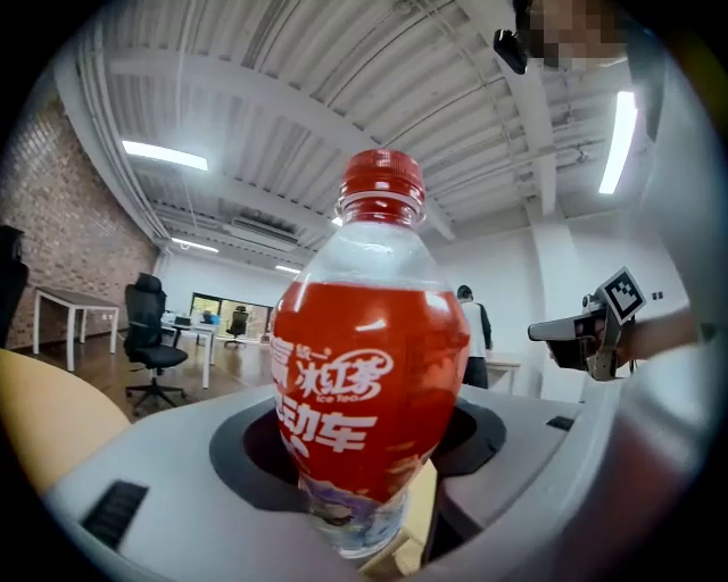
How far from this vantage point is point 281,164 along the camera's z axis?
6.131 feet

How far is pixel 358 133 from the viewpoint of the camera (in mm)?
1398

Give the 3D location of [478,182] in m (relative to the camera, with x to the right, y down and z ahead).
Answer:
(1.571, -1.493, 1.886)

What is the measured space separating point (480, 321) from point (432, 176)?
1858 millimetres

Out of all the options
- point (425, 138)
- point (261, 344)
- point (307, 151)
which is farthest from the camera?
point (261, 344)

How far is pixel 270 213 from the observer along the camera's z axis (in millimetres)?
2467

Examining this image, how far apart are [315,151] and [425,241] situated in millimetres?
2594

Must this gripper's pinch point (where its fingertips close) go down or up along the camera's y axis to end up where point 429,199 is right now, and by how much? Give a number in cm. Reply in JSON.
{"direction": "up", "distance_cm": 139.8}

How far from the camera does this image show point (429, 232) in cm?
334.1

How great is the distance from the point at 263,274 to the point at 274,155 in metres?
3.618

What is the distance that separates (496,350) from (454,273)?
1.477 meters

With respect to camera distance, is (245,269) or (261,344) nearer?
(245,269)

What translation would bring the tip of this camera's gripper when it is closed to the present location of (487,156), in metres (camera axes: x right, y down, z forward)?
(1.445, -1.641, 1.352)

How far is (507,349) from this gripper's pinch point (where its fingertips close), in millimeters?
3017

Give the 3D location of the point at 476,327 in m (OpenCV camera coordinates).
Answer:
(1.063, 0.350, 1.453)

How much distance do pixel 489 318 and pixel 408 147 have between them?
265.5 cm

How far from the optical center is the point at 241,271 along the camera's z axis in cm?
427.8

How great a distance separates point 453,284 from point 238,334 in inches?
223.04

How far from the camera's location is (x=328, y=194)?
249.6 centimetres

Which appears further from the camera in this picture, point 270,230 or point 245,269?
point 245,269

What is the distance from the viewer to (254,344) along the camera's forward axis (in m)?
4.810

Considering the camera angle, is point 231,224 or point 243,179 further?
point 231,224

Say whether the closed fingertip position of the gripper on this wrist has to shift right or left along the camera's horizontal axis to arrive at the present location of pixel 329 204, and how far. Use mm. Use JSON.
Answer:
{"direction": "left", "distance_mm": 591}

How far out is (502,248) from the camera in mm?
2313

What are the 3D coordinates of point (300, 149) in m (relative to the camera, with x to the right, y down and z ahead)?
(-0.749, -1.697, 1.659)

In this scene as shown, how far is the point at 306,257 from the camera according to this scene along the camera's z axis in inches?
187.09

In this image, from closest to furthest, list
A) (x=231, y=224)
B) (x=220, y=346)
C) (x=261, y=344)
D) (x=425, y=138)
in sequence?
1. (x=425, y=138)
2. (x=231, y=224)
3. (x=220, y=346)
4. (x=261, y=344)
